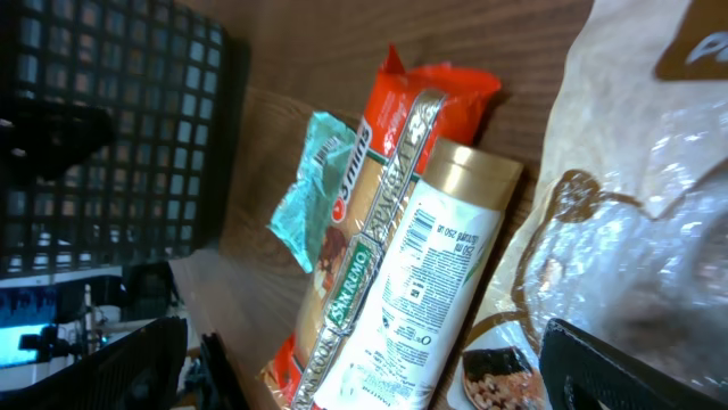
Would you say the spot at pixel (329, 227) lies more than 60 centimeters from where the camera is? (yes/no) no
is the camera less than 27 centimeters away from the spot at pixel (134, 229)
(yes/no) no
Is the spot at pixel (391, 183) or the spot at pixel (716, 280) the nearer one? spot at pixel (716, 280)
